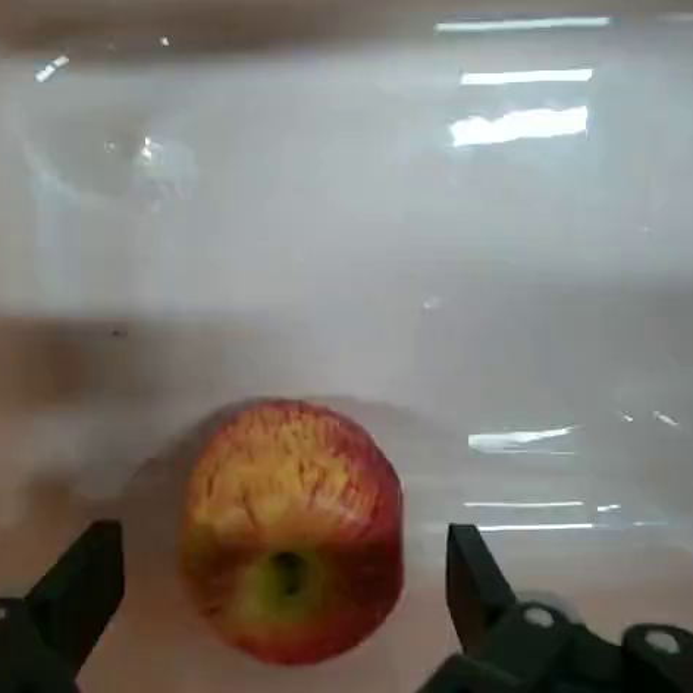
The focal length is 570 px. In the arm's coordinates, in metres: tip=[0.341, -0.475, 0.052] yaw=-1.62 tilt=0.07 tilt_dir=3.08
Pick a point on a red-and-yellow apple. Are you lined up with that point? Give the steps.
Red-and-yellow apple: at (291, 529)
Where the gripper would land: (288, 533)
Error right in the image ≈ 0.002 m
Error up in the image ≈ 0.008 m
Image right, in the arm's axes = (cos(yaw), sin(yaw)) = (cos(-1.62), sin(-1.62)) = (-0.049, -0.999)
Image up, in the arm's axes = (-sin(yaw), cos(yaw)) = (0.999, -0.049)
Move = error right × image right + error up × image up = 0.002 × (-0.049, -0.999) + 0.008 × (0.999, -0.049) = (0.008, -0.002) m
New position = tip + move = (0.341, -0.475) + (0.008, -0.002) = (0.349, -0.477) m
Distance to move = √(0.008² + (-0.002)²) = 0.008 m
Lined up (within 0.02 m)? 0.008 < 0.02, so yes
